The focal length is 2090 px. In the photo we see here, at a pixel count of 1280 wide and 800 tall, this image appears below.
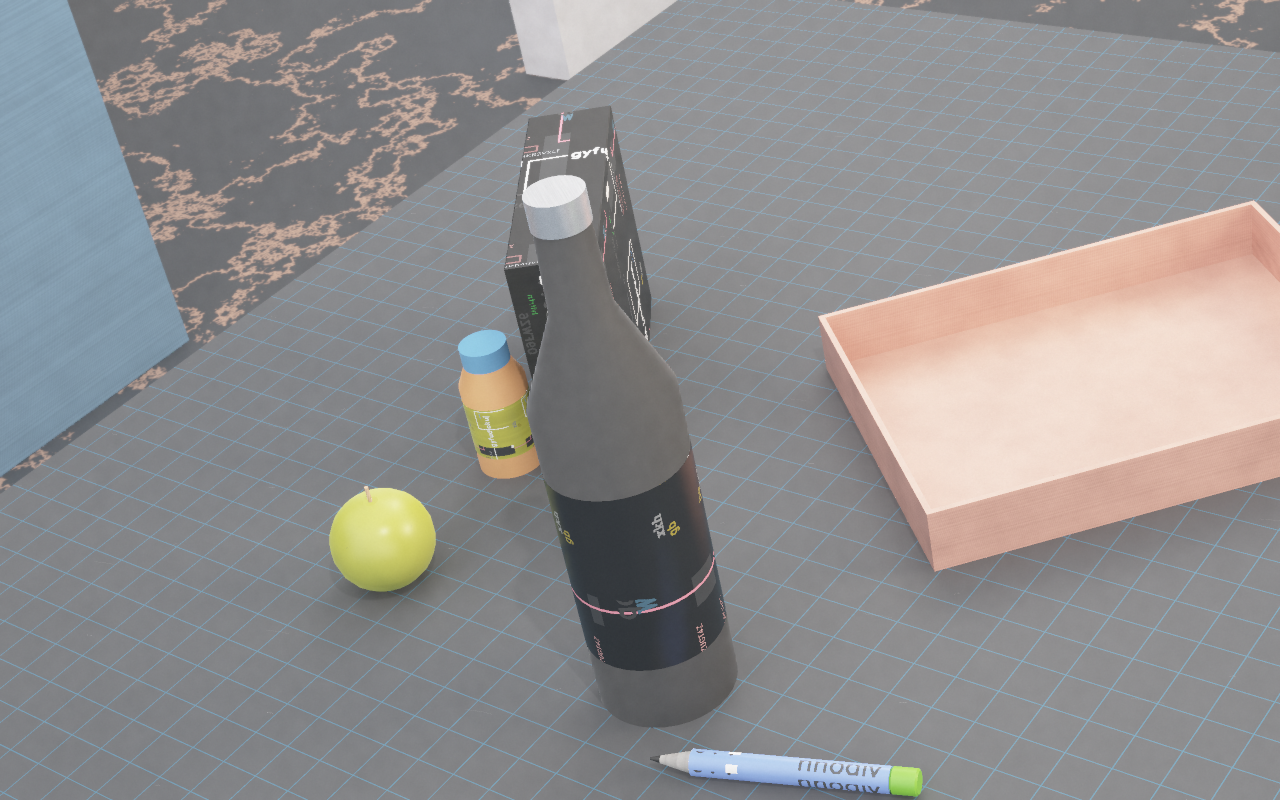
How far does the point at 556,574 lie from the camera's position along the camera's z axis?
122.0 centimetres

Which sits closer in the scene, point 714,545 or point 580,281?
point 580,281

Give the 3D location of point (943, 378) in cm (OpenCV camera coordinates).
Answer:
(19.0, -1.3, 130.7)

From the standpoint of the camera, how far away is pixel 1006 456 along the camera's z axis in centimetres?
122.9

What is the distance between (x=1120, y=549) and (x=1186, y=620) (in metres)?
0.069

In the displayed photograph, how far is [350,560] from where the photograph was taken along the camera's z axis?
47.50 inches

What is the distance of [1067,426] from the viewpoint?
1.242 m

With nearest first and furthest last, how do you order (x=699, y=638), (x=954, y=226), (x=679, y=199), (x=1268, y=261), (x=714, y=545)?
(x=699, y=638) < (x=714, y=545) < (x=1268, y=261) < (x=954, y=226) < (x=679, y=199)

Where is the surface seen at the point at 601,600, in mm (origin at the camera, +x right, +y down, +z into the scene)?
(-19, 101, 1054)

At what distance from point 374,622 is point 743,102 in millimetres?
646

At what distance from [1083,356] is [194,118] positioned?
9.408ft

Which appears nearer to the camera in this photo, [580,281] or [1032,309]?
[580,281]

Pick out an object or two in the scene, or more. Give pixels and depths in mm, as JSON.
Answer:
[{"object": "tray", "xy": [1071, 384], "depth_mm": 1276}]

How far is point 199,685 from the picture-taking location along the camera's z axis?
3.922ft

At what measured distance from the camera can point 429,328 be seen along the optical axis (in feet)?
4.861

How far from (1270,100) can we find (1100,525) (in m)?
0.509

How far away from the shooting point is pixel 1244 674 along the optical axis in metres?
1.048

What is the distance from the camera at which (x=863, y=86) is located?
1672 millimetres
